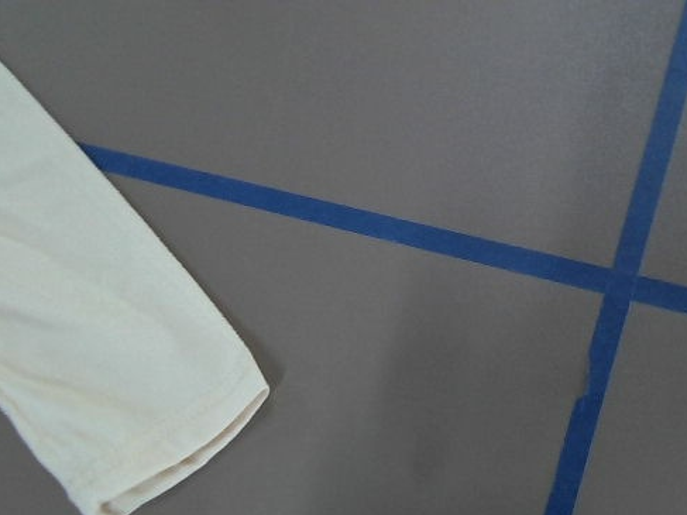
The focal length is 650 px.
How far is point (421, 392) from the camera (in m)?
0.26
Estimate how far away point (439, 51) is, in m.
0.27
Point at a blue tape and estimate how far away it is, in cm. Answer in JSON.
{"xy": [557, 268], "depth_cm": 25.3}
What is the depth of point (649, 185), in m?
0.25
